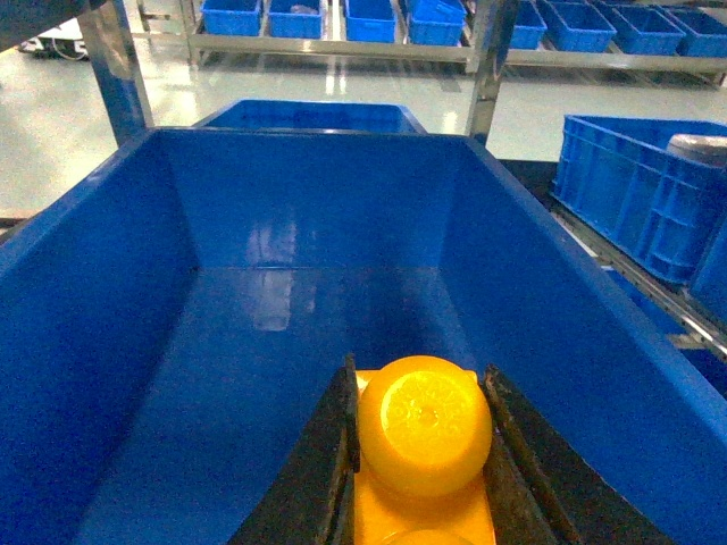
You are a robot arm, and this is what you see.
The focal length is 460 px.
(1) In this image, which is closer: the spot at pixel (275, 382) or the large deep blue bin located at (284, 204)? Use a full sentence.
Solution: Depth-wise, of the spot at pixel (275, 382) and the large deep blue bin located at (284, 204), the nearer is the spot at pixel (275, 382).
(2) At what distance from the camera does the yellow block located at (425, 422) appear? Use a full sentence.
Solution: The distance between the lens and the yellow block located at (425, 422) is 8.2 cm.
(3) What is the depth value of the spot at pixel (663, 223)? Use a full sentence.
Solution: In camera coordinates, the spot at pixel (663, 223) has a depth of 62.8 cm.
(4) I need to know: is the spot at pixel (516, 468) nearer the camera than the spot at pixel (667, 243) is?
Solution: Yep.
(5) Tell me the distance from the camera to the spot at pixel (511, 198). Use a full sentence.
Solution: The spot at pixel (511, 198) is at a depth of 38.3 cm.
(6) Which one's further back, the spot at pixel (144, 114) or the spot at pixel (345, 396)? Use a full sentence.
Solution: Of the pair the spot at pixel (144, 114) and the spot at pixel (345, 396), the one farther out is the spot at pixel (144, 114).
